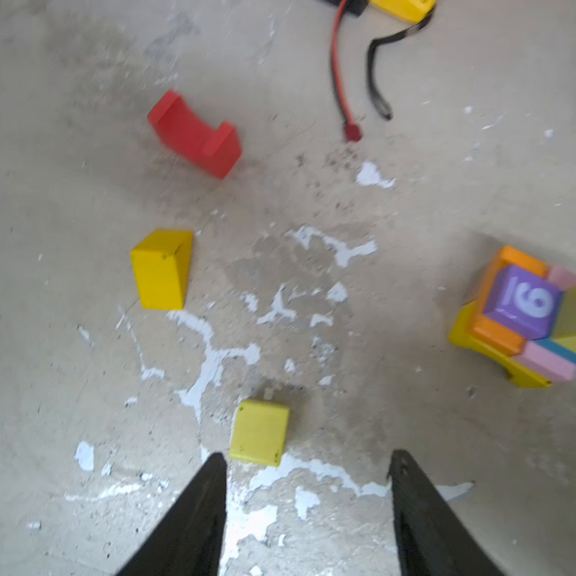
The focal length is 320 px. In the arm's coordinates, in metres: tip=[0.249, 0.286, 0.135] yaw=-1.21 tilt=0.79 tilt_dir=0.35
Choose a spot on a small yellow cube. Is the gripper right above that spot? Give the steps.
Small yellow cube: pixel (260, 432)
Going straight down, the gripper lands at: (302, 432)
Error right in the picture ≈ -0.024 m
Error up in the picture ≈ 0.003 m
Picture right, in the arm's axes = (cos(yaw), sin(yaw)) = (cos(-1.21), sin(-1.21)) = (0.353, -0.936)
Picture up, in the arm's axes = (-sin(yaw), cos(yaw)) = (0.936, 0.353)
Move = error right × picture right + error up × picture up = -0.024 × (0.353, -0.936) + 0.003 × (0.936, 0.353) = (-0.006, 0.024) m
Target = tip + move = (0.249, 0.286) + (-0.006, 0.024) = (0.243, 0.310) m
Distance to move = √((-0.006)² + 0.024²) = 0.025 m
Lined up (within 0.02 m)? 0.025 ≥ 0.02, so no
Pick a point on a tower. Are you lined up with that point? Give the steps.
Tower: pixel (547, 319)
Going straight down, the gripper lands at: (302, 432)
Error right in the picture ≈ 0.134 m
Error up in the picture ≈ 0.056 m
Picture right, in the arm's axes = (cos(yaw), sin(yaw)) = (cos(-1.21), sin(-1.21)) = (0.353, -0.936)
Picture up, in the arm's axes = (-sin(yaw), cos(yaw)) = (0.936, 0.353)
Move = error right × picture right + error up × picture up = 0.134 × (0.353, -0.936) + 0.056 × (0.936, 0.353) = (0.100, -0.106) m
Target = tip + move = (0.249, 0.286) + (0.100, -0.106) = (0.349, 0.180) m
Distance to move = √(0.100² + (-0.106)²) = 0.146 m
Lined up (within 0.02 m)? 0.146 ≥ 0.02, so no
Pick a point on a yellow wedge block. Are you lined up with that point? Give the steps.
Yellow wedge block: pixel (162, 269)
Going straight down, the gripper lands at: (302, 432)
Error right in the picture ≈ -0.093 m
Error up in the picture ≈ 0.097 m
Picture right, in the arm's axes = (cos(yaw), sin(yaw)) = (cos(-1.21), sin(-1.21)) = (0.353, -0.936)
Picture up, in the arm's axes = (-sin(yaw), cos(yaw)) = (0.936, 0.353)
Move = error right × picture right + error up × picture up = -0.093 × (0.353, -0.936) + 0.097 × (0.936, 0.353) = (0.058, 0.121) m
Target = tip + move = (0.249, 0.286) + (0.058, 0.121) = (0.307, 0.407) m
Distance to move = √(0.058² + 0.121²) = 0.134 m
Lined up (within 0.02 m)? 0.134 ≥ 0.02, so no
